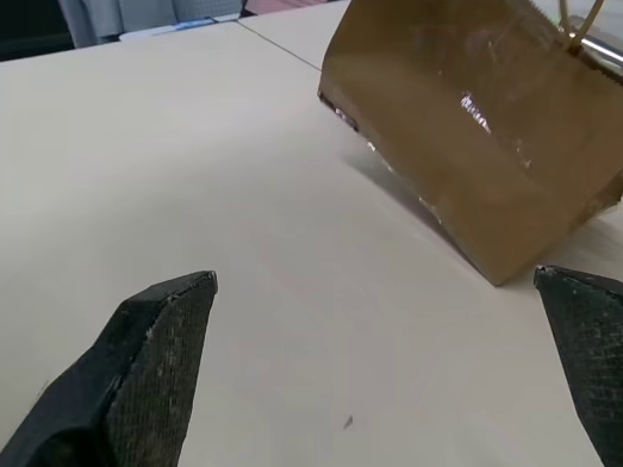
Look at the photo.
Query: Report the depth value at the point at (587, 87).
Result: About 22.8 centimeters.
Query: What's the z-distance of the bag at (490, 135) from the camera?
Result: About 26.1 centimeters.
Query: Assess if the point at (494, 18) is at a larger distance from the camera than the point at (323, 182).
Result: Nope.
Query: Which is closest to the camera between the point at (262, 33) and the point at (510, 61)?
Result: The point at (510, 61).
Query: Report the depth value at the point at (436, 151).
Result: About 27.7 centimeters.
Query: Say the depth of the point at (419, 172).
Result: About 28.5 centimeters.
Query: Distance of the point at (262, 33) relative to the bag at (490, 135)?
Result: About 43.5 centimeters.
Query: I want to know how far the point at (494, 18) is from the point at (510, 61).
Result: About 2.5 centimeters.
